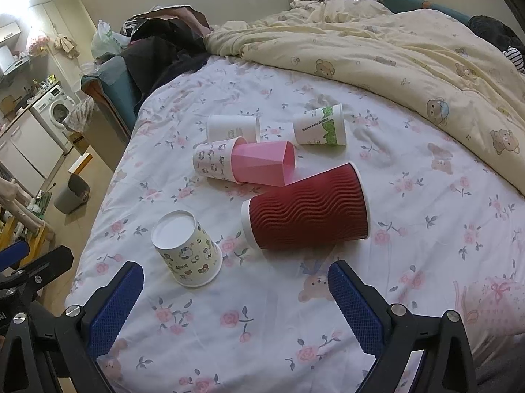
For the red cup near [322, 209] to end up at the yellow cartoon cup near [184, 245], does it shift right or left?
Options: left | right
left
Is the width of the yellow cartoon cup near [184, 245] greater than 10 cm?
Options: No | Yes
No
